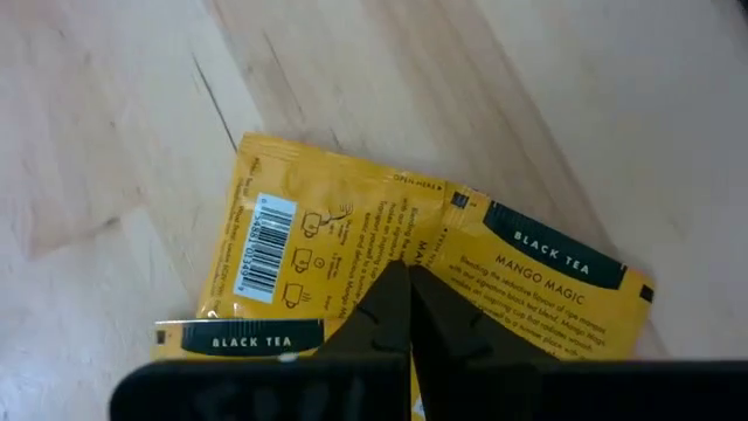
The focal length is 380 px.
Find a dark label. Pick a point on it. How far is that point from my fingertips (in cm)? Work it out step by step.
Where the fingertips would meet: at (412, 280), depth ≈ 11.0 cm
Dark label: at (559, 252), depth ≈ 11.0 cm
Ahead = object depth − fingertip depth = 11.0 − 11.0 = 0.0 cm
Right of the fingertips ≈ 4.3 cm
Down from the fingertips ≈ -0.8 cm
Distance = √(ahead² + right² + down²) = √(0.0² + 4.3² + (-0.8)²) = 4.4 cm
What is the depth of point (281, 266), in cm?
11.4
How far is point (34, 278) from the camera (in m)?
0.123
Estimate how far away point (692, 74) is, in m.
0.112
